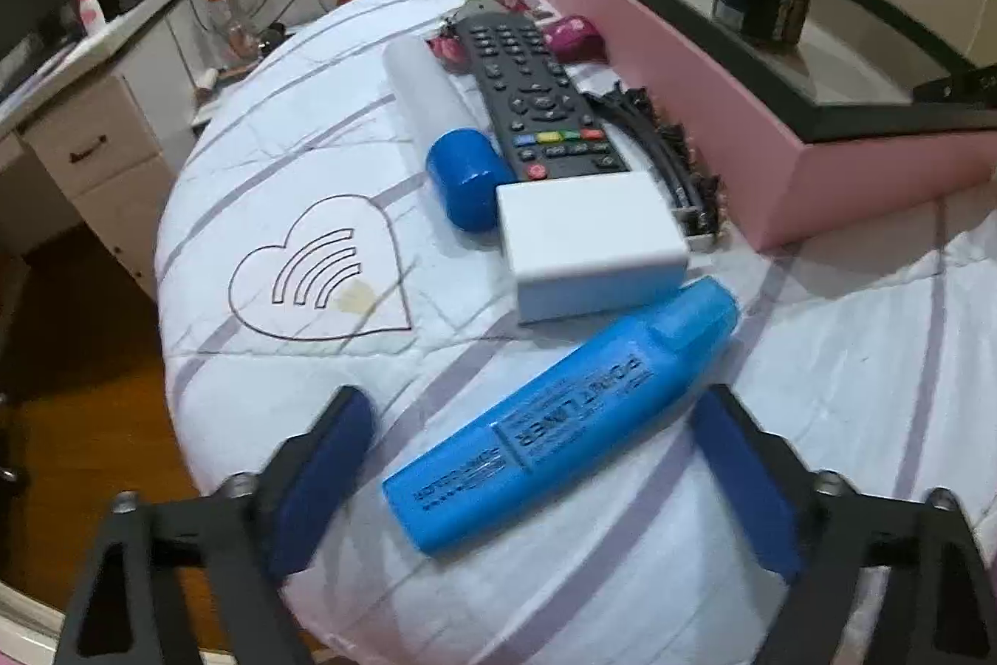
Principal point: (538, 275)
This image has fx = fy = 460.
xyz of the black remote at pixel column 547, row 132 relative to the camera, in mm, axes x right, y down, z forward. -> 7, -52, 172
